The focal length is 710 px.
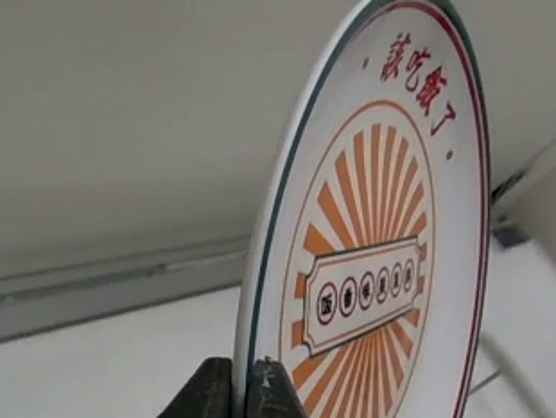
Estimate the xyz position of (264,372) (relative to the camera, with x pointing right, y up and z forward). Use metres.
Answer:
(-0.002, -0.030, 0.128)

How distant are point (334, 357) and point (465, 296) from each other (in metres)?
0.092

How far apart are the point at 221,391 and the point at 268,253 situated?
0.114ft

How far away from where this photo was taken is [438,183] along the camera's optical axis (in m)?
0.233

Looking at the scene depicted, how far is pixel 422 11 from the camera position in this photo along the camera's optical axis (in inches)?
7.61

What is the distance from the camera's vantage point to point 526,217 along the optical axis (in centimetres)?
105.2

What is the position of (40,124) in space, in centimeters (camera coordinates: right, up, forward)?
(-11.7, 4.1, 35.3)

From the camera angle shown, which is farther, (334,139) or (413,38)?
(413,38)

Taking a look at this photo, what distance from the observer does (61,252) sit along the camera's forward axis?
1.530 ft

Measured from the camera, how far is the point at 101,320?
0.457 metres

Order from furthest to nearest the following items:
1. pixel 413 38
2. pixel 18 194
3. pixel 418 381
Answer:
pixel 18 194 → pixel 418 381 → pixel 413 38

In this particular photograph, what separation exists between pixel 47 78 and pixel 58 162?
0.223 feet

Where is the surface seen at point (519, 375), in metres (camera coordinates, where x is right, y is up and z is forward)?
(0.251, -0.173, 0.719)

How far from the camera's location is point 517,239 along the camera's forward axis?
3.107 feet

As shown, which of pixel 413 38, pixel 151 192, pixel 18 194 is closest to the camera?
pixel 413 38

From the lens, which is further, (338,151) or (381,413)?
(381,413)

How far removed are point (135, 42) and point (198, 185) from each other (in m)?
0.166

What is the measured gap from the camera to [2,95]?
1.056ft

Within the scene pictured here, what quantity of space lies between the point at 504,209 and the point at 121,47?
80.0 cm

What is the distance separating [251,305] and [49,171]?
0.280 meters

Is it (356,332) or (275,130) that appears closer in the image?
(356,332)

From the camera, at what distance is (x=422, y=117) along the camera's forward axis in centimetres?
21.3

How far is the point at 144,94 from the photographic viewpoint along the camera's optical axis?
0.379 metres
